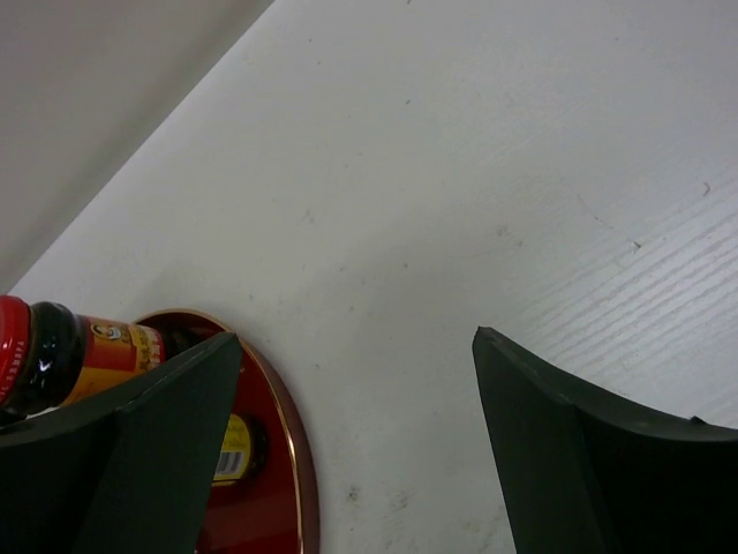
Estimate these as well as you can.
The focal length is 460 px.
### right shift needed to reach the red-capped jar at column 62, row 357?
no

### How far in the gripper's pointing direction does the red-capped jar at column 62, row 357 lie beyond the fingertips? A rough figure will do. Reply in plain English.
The forward distance from the fingertips along the approach axis to the red-capped jar at column 62, row 357 is 0.05 meters.

